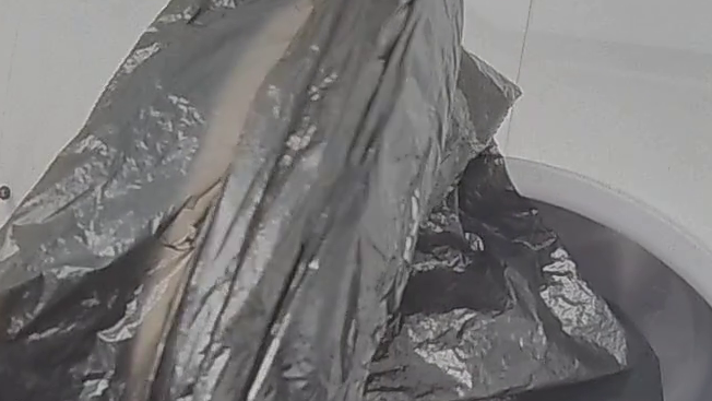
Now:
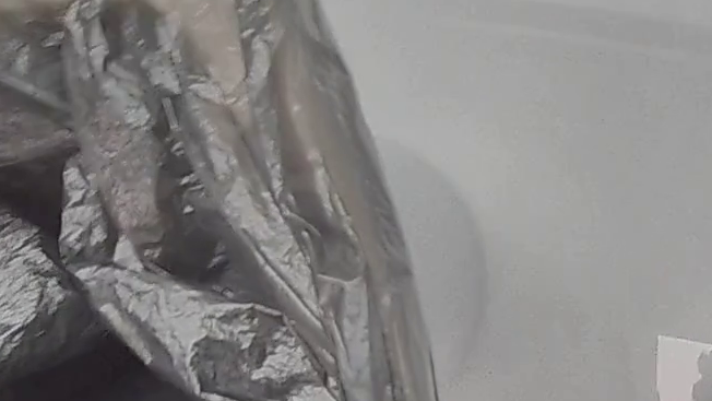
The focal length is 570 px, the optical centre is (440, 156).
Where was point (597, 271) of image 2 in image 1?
out of view
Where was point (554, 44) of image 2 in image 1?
out of view
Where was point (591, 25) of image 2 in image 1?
out of view
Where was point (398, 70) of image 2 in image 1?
[651, 154]
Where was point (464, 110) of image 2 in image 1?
out of view
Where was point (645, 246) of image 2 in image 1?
out of view
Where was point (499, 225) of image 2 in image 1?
out of view
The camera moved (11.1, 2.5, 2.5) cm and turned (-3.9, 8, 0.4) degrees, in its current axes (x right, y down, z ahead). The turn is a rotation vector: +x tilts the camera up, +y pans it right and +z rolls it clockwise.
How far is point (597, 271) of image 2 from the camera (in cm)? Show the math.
Same point in image 1: out of view, so can't triangulate
Depth by eye ≈ 31.1 cm
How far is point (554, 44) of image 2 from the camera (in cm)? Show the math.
Same point in image 1: out of view, so can't triangulate
Depth by eye ≈ 31.6 cm
